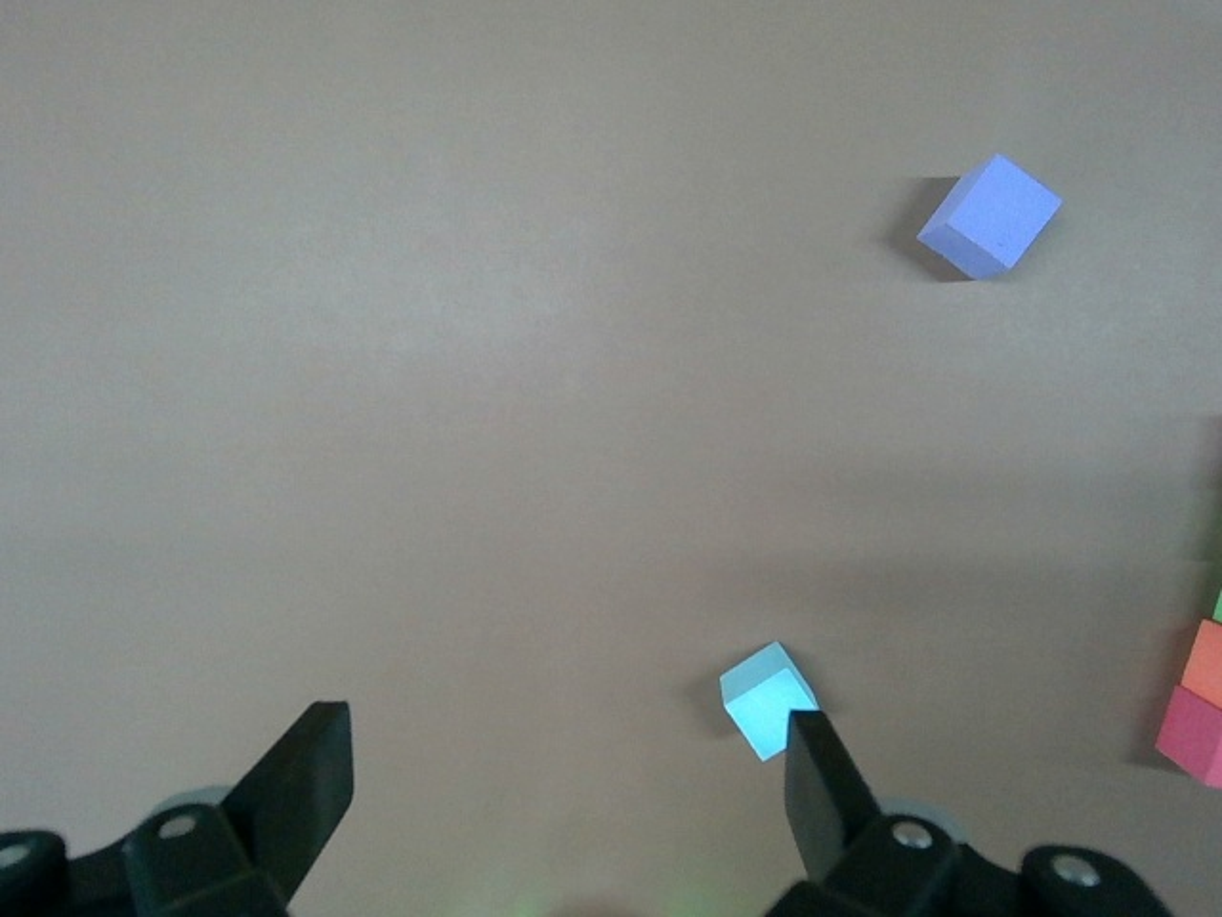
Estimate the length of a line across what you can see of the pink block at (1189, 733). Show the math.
Real size ≈ 6.6 cm
Edges: (1189, 690), (1189, 770)
Size in pixels = 770 − 690 = 80 px
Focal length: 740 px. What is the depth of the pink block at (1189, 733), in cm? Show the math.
Depth = focal length × real size / size in pixels = 740 × 6.6 / 80 = 61.0 cm
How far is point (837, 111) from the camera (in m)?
0.59
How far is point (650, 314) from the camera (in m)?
0.62
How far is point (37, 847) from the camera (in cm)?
9.8
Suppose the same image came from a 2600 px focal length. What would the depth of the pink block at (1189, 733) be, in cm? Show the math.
Depth = focal length × real size / size in pixels = 2600 × 6.6 / 80 = 214.5 cm
